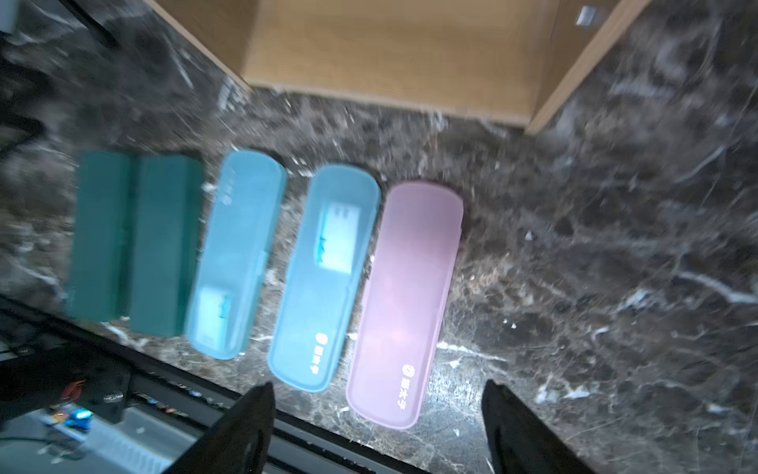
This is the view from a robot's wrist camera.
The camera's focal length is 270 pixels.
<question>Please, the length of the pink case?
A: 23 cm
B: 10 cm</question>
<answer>A</answer>
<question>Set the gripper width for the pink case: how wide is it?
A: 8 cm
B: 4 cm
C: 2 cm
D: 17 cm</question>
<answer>A</answer>
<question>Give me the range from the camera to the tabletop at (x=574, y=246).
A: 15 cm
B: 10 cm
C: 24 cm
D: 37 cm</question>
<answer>C</answer>
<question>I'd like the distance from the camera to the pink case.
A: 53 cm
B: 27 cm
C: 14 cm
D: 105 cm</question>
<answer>B</answer>
